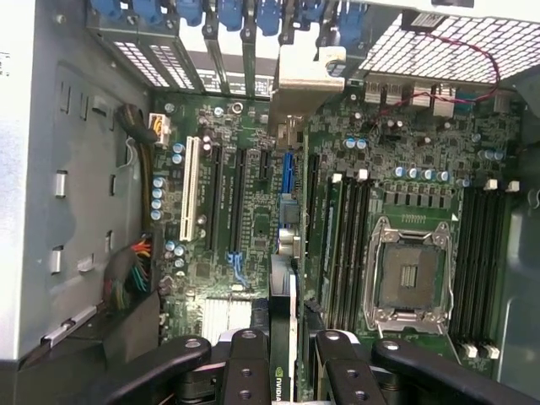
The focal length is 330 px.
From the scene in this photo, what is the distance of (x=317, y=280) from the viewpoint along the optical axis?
29.2cm

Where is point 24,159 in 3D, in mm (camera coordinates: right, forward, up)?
(-103, 138, 20)

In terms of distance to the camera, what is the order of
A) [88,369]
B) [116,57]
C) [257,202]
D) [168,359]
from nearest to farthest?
[168,359] → [88,369] → [116,57] → [257,202]

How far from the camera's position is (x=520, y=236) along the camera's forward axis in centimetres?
29.4

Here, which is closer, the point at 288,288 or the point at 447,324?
the point at 288,288

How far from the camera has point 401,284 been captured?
296 mm

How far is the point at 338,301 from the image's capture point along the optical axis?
0.294 m

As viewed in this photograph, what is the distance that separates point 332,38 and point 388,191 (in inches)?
6.10

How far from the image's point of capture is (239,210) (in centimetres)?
28.6

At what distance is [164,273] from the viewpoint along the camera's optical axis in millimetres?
287

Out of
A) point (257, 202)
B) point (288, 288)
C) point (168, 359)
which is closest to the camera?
point (168, 359)

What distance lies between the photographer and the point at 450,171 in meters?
0.294

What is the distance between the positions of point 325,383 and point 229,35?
167 millimetres

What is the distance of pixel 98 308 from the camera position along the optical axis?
0.208 m

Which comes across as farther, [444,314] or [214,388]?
[444,314]

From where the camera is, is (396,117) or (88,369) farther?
(396,117)

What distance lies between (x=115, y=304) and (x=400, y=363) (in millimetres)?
188

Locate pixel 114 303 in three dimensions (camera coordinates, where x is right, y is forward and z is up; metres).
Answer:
(-0.102, 0.217, -0.064)

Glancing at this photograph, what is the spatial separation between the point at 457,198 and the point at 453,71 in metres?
0.114

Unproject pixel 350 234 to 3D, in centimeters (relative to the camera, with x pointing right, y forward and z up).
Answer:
(7.1, 29.1, -2.5)

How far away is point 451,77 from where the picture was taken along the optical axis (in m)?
0.249

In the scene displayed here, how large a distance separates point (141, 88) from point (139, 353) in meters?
0.198

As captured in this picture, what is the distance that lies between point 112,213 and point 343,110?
203 millimetres
